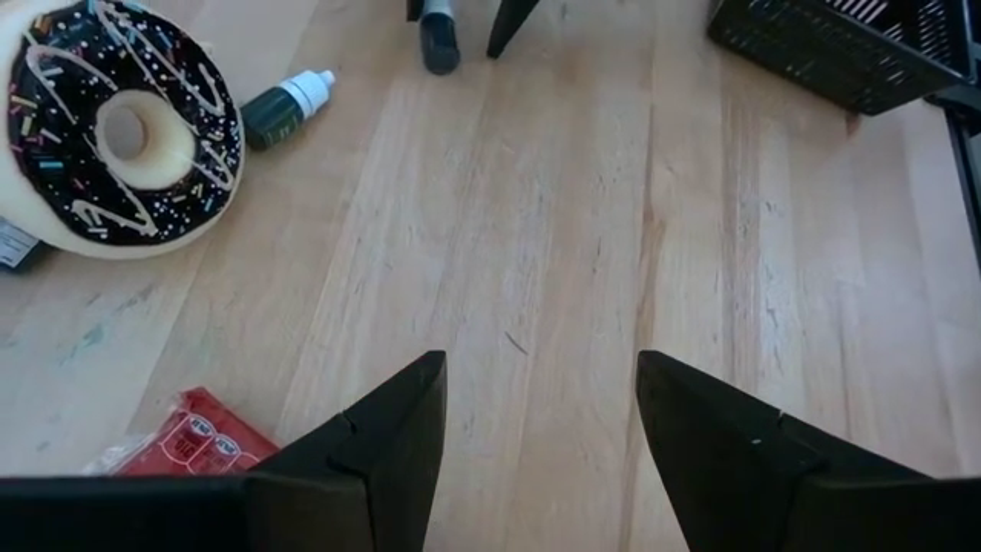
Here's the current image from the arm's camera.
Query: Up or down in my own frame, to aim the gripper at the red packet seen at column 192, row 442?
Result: To aim directly at the red packet seen at column 192, row 442, the end effector must shift, in its own frame, down.
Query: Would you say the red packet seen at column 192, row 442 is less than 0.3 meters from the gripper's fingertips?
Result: Yes
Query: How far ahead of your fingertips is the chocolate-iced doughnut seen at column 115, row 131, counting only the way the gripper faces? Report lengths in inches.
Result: To be level with the chocolate-iced doughnut seen at column 115, row 131, the gripper must still advance 2.4 inches.
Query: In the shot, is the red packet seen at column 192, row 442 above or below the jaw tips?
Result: The red packet seen at column 192, row 442 appears below the jaw tips in the shot.
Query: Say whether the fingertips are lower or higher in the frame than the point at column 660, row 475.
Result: In the frame, the fingertips appear higher than the point at column 660, row 475.
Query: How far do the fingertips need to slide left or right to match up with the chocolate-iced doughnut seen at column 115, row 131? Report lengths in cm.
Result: Relative to the jaws, the side-to-side position of the chocolate-iced doughnut seen at column 115, row 131 is 12.8 centimeters left.
